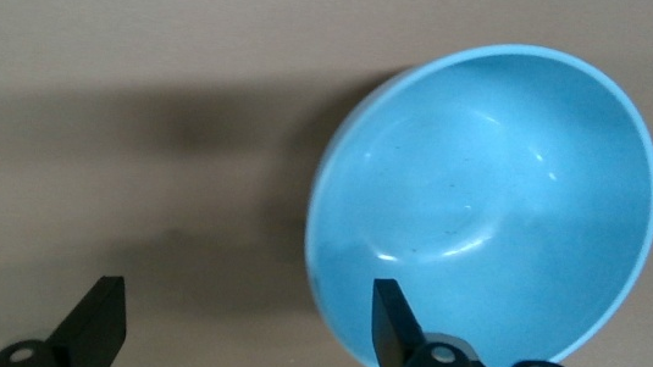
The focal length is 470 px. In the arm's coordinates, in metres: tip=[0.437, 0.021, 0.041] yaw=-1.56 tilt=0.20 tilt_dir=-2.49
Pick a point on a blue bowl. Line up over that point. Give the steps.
Blue bowl: pixel (488, 182)
Going straight down, the gripper lands at: (242, 222)
Gap right in the image ~ 0.113 m
Gap up in the image ~ 0.016 m
Image right, in the arm's axes = (cos(yaw), sin(yaw)) = (cos(-1.56), sin(-1.56)) = (0.011, -1.000)
Image up, in the arm's axes = (-sin(yaw), cos(yaw)) = (1.000, 0.011)
Move = gap right * image right + gap up * image up = 0.113 * (0.011, -1.000) + 0.016 * (1.000, 0.011) = (0.017, -0.113) m
Goal = tip + move = (0.437, 0.021) + (0.017, -0.113) = (0.454, -0.092) m
Length of the move = sqrt(0.017**2 + (-0.113)**2) = 0.114 m
Lined up before the move (within 0.02 m)? 0.114 >= 0.02, so no
